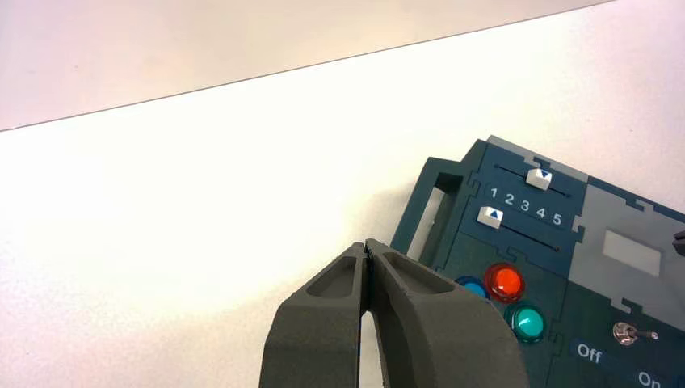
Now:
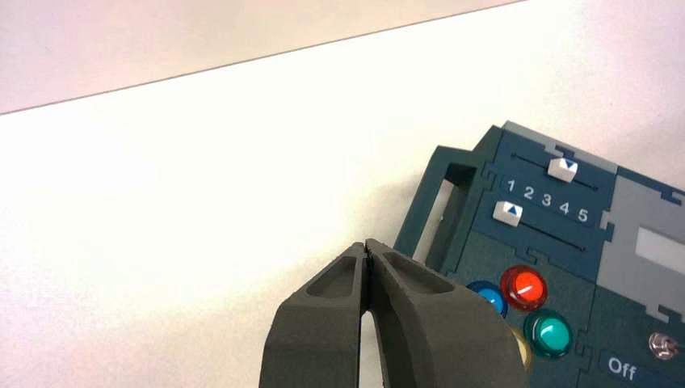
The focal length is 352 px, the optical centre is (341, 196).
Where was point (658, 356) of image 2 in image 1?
[621, 342]
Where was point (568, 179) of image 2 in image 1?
[544, 187]
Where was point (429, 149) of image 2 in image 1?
[421, 160]
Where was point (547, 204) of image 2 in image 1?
[525, 209]
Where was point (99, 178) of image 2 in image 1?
[118, 184]
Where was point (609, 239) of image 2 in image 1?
[580, 240]
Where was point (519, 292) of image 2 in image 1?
[500, 286]
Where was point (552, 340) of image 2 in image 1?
[529, 328]
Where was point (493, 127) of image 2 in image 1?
[478, 140]
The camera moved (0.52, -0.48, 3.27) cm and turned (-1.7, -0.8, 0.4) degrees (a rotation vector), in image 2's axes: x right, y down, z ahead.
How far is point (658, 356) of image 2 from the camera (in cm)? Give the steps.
Same point in image 1: (621, 342)
Lens distortion: small
Without the rotation = (621, 342) rotated by (1.7, 0.8, -0.4) degrees = (627, 330)
Parallax in x = 627 - 658 = -31 px
Pixels from centre = 627 - 341 = 286 px
Depth = (focal length × move right - pixels from centre × move ahead) / parallax = (352 × 0.52 - 286 × 3.27) / (-31) = (183.04 - 935.22) / (-31) = -752.18 / (-31) = 24.3 cm
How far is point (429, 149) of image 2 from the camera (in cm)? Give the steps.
Same point in image 1: (421, 160)
Lens distortion: small
Without the rotation = (421, 160) rotated by (1.7, 0.8, -0.4) degrees = (426, 149)
Parallax in x = 426 - 429 = -3 px, too small to triangulate
Depth ≈ 38.5 cm
